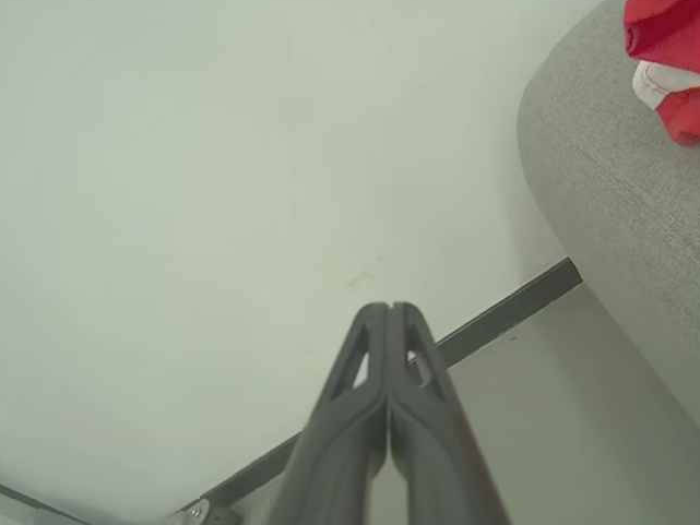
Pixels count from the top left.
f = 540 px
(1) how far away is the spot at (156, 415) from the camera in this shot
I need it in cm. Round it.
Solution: Its depth is about 81 centimetres.
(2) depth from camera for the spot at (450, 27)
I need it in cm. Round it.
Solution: The spot at (450, 27) sits about 53 centimetres away.
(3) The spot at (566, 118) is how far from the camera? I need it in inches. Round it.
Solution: Roughly 15 inches from the viewpoint.
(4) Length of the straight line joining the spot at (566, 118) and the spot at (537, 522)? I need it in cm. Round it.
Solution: Around 42 centimetres.
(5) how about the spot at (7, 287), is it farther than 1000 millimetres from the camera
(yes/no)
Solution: No.
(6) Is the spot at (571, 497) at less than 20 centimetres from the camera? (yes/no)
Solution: No.
